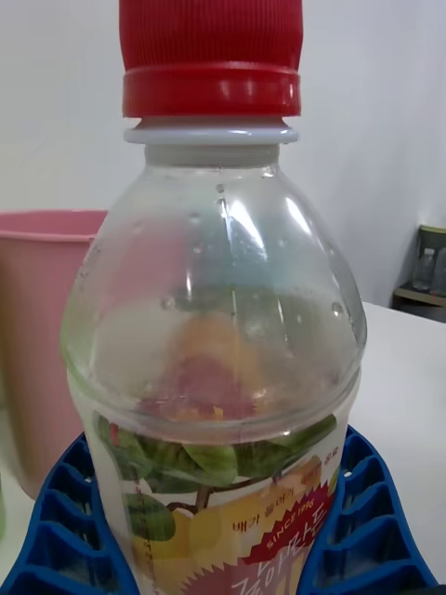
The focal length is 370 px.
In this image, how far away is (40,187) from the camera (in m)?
0.394

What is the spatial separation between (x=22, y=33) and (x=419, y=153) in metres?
1.163

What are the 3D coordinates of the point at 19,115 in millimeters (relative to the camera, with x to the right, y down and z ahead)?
(-203, -184, 361)

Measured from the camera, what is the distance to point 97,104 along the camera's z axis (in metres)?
0.413

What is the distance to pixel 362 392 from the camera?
0.479 metres

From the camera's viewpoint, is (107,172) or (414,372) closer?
(107,172)

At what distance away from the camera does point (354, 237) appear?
98.9 centimetres

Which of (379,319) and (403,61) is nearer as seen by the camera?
(379,319)

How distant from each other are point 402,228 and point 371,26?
0.663 metres

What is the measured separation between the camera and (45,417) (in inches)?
10.45

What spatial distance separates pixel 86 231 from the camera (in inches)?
14.21

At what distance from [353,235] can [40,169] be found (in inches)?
31.79

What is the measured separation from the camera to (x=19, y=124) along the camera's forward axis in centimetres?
36.4

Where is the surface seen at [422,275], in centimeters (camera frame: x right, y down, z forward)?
(78.1, -9.4, 141.4)

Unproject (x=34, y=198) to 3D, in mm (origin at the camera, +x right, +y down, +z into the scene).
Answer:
(-202, -110, 393)

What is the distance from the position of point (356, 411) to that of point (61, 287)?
14.33 inches

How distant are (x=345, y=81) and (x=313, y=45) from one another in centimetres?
13.8

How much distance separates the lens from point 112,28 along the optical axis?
0.402 m

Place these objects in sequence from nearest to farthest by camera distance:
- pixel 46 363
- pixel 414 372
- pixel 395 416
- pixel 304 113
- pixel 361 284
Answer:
1. pixel 46 363
2. pixel 395 416
3. pixel 414 372
4. pixel 304 113
5. pixel 361 284

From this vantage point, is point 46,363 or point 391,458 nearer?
point 46,363

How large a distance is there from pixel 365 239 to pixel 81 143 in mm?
849

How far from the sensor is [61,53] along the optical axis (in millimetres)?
374

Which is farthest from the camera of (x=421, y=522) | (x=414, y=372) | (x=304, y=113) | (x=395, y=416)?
(x=304, y=113)
